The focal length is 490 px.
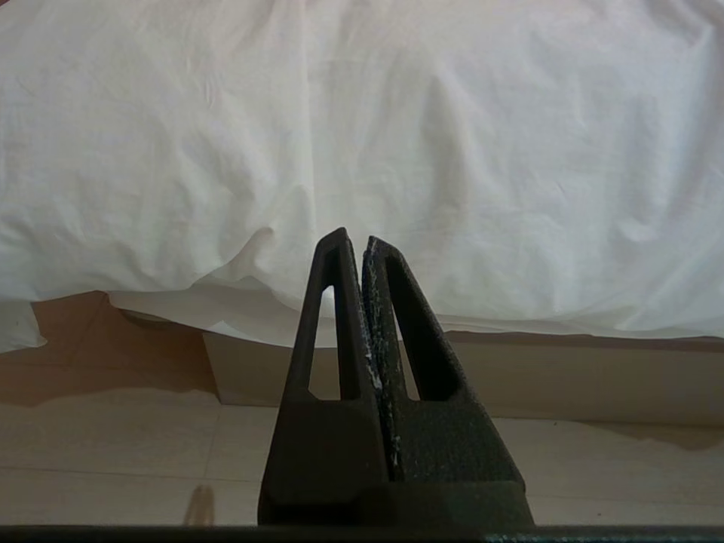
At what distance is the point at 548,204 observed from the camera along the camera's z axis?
398 mm

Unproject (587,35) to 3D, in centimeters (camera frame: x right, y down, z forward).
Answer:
(18.4, -19.3, 41.0)

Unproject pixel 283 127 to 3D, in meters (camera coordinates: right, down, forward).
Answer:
(-0.060, -0.109, 0.366)

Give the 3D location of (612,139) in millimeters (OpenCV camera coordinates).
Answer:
(197, -105, 398)

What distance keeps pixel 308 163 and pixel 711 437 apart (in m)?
0.839

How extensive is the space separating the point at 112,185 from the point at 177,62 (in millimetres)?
108

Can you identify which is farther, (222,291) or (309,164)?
(222,291)

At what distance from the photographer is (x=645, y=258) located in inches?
16.34

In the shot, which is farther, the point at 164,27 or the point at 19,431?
the point at 19,431

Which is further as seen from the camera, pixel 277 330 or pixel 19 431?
pixel 19 431

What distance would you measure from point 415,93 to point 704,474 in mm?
773

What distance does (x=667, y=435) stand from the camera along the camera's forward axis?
0.824 metres

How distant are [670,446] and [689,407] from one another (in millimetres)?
72

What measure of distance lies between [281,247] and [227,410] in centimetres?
51.6

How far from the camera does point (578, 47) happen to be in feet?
1.322

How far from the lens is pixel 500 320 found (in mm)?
459

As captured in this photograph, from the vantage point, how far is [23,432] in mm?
750

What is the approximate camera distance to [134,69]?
373 millimetres

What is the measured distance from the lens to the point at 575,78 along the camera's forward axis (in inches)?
15.56

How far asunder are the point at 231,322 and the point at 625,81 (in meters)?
0.425

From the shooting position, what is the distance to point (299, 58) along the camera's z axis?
1.257 feet

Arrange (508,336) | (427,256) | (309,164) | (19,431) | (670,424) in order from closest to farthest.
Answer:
(309,164)
(427,256)
(508,336)
(19,431)
(670,424)

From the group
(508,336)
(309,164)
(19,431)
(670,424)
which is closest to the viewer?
(309,164)
